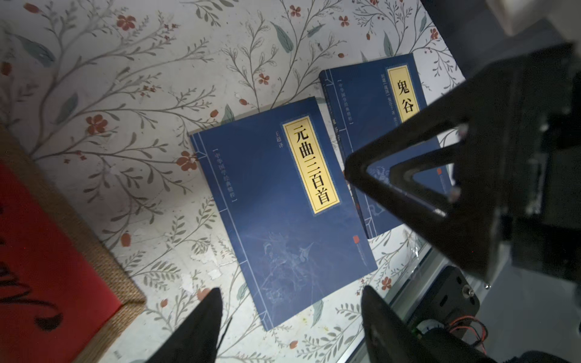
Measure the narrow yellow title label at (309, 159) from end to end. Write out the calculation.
Actual span ≈ 9.2 cm
Edges: (295, 120), (327, 207)
Span in the image = √((327 - 295)² + (207 - 120)²) = 93 px
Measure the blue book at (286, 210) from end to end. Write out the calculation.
Actual span ≈ 18.4 cm
Edges: (251, 115), (320, 299)
Span in the image = √((320 - 251)² + (299 - 115)²) = 197 px
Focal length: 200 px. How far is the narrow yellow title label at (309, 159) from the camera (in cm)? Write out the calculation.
Depth = focal length × actual span / span in the image = 200 × 9.2 / 93 = 19.8 cm
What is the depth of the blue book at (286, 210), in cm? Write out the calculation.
Depth = focal length × actual span / span in the image = 200 × 18.4 / 197 = 18.7 cm
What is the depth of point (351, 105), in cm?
23.1
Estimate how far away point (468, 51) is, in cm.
29.5
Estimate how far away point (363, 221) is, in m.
0.231
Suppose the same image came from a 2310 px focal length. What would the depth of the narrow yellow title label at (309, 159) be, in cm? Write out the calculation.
Depth = focal length × actual span / span in the image = 2310 × 9.2 / 93 = 228.5 cm
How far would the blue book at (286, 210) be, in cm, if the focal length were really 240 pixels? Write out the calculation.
Depth = focal length × actual span / span in the image = 240 × 18.4 / 197 = 22.4 cm
